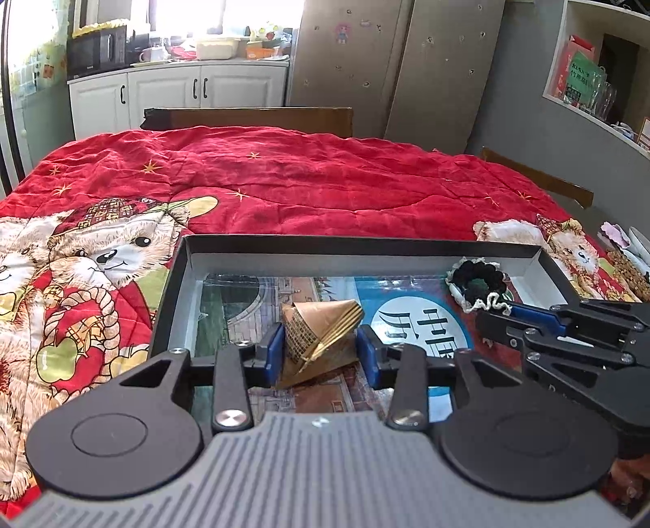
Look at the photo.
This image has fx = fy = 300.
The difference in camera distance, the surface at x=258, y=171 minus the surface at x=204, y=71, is -93.9 centimetres.
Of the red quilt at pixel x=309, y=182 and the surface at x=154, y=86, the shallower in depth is the red quilt at pixel x=309, y=182.
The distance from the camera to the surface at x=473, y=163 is 51.3 centimetres.
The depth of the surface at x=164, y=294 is 14.4 centimetres.
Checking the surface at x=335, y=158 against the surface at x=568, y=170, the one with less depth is the surface at x=335, y=158.
